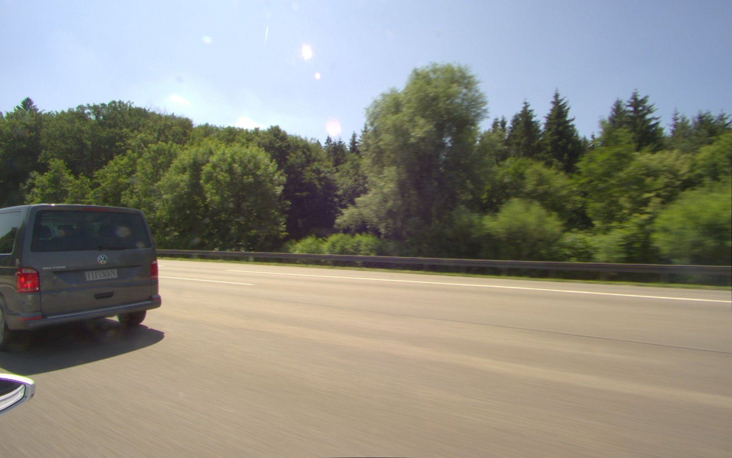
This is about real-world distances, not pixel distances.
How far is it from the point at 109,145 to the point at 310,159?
38.7 metres

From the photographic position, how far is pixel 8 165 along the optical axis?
246ft

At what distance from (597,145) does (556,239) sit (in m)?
6.64

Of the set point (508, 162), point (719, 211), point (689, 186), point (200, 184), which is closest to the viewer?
point (719, 211)

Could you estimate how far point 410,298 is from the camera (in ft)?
30.9

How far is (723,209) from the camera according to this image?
706 inches

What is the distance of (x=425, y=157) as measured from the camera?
27300 mm

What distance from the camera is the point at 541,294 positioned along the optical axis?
1042cm

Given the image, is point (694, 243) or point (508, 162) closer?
point (694, 243)

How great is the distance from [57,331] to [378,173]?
29.0 m

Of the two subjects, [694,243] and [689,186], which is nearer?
[694,243]

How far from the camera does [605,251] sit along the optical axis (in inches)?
783

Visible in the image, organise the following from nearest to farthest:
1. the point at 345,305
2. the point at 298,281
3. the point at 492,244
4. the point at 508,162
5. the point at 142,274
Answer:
the point at 142,274 < the point at 345,305 < the point at 298,281 < the point at 492,244 < the point at 508,162

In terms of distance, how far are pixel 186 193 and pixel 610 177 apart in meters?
36.5

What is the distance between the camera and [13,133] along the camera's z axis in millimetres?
73612

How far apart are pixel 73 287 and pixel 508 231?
21.6 m

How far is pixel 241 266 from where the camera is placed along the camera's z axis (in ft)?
71.9

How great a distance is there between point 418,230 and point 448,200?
169 inches

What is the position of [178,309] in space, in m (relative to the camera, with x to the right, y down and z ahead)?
(-2.61, 0.98, 5.21)

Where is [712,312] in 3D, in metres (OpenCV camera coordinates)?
(7.12, 1.50, 7.71)

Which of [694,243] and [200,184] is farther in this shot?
[200,184]

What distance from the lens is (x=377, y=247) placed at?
87.3ft

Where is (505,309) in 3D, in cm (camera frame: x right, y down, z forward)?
(297, 150, 798)
